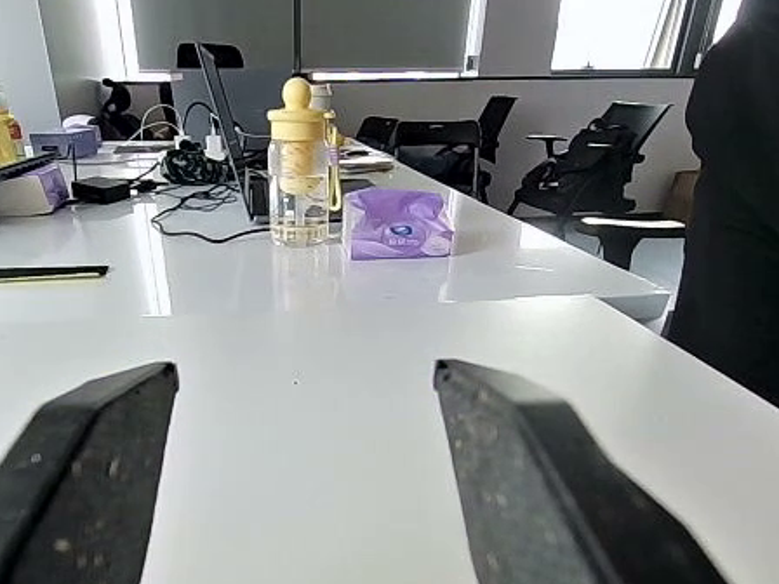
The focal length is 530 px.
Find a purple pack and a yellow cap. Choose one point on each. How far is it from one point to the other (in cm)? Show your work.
Purple pack: at (390, 223), depth ~ 59.9 cm
Yellow cap: at (296, 122), depth ~ 59.9 cm
Difference in the image plane ~ 15.6 cm
Depth difference = 59.9 - 59.9 = 0.0 cm
Total distance = sqrt(difference in the image plane**2 + depth difference**2) = sqrt(15.6**2 + 0.0**2) = 15.6 cm
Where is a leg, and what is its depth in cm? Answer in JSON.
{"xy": [772, 348], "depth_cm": 42.9}
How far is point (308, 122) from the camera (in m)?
0.60
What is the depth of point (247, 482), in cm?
26.5
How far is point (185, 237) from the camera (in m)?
0.70
